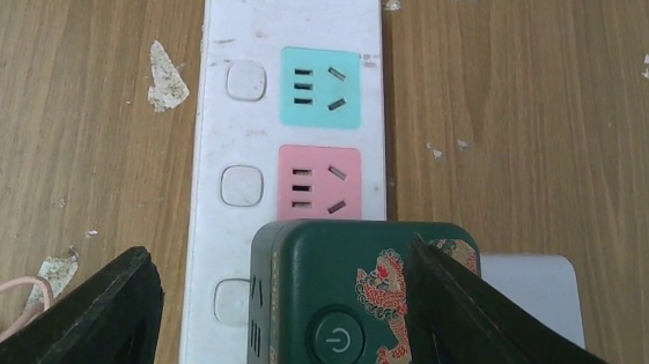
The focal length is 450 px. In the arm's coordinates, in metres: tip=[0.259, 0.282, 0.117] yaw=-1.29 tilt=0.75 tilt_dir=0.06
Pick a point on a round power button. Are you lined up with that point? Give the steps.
Round power button: at (337, 334)
Where the gripper would land, going straight down: (261, 264)
Error right in the picture ≈ 0.015 m
Error up in the picture ≈ -0.016 m
Picture right, in the arm's axes = (cos(yaw), sin(yaw)) = (cos(-1.29), sin(-1.29)) = (0.277, -0.961)
Picture up, in the arm's axes = (-sin(yaw), cos(yaw)) = (0.961, 0.277)
Move = error right * picture right + error up * picture up = 0.015 * (0.277, -0.961) + (-0.016) * (0.961, 0.277) = (-0.011, -0.019) m
New position = tip + move = (0.259, 0.282) + (-0.011, -0.019) = (0.248, 0.263) m
Length of the move = sqrt((-0.011)^2 + (-0.019)^2) = 0.022 m
Lined up (within 0.02 m)? 0.022 >= 0.02, so no
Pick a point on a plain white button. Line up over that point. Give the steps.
Plain white button: at (241, 183)
Where the gripper would land, going straight down: (261, 264)
Error right in the picture ≈ -0.001 m
Error up in the picture ≈ 0.027 m
Picture right, in the arm's axes = (cos(yaw), sin(yaw)) = (cos(-1.29), sin(-1.29)) = (0.277, -0.961)
Picture up, in the arm's axes = (-sin(yaw), cos(yaw)) = (0.961, 0.277)
Move = error right * picture right + error up * picture up = -0.001 * (0.277, -0.961) + 0.027 * (0.961, 0.277) = (0.026, 0.008) m
New position = tip + move = (0.259, 0.282) + (0.026, 0.008) = (0.285, 0.290) m
Length of the move = sqrt(0.026^2 + 0.008^2) = 0.027 m
Already lined up (within 0.02 m)? 0.027 >= 0.02, so no
